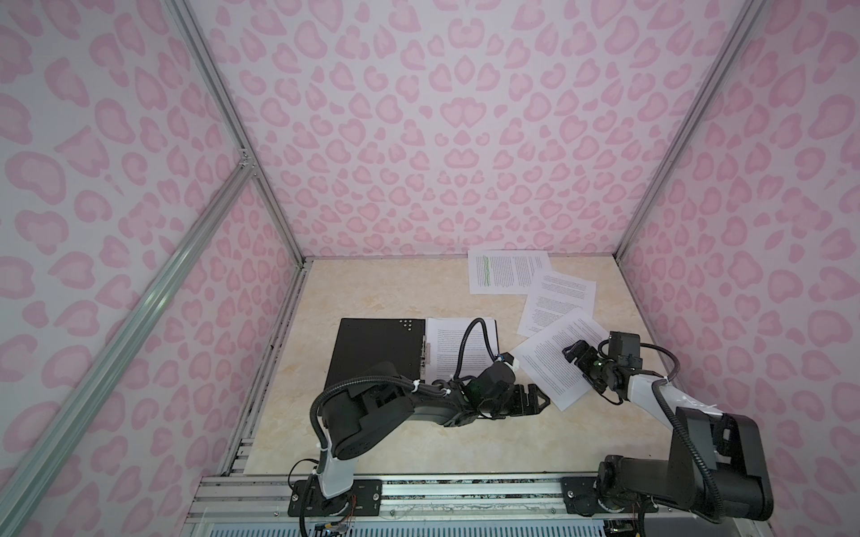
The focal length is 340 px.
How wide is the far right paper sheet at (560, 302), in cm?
22.1
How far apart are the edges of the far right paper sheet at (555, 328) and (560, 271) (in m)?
0.237
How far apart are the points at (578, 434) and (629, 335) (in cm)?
29.8
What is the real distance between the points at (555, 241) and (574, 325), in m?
0.339
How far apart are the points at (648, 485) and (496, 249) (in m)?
0.847
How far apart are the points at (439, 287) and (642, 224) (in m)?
0.718
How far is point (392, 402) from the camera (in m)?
0.486
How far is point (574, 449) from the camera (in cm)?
82.0
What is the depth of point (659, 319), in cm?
107.2
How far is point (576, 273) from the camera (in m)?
1.199
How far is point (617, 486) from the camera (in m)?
0.644
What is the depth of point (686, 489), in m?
0.434
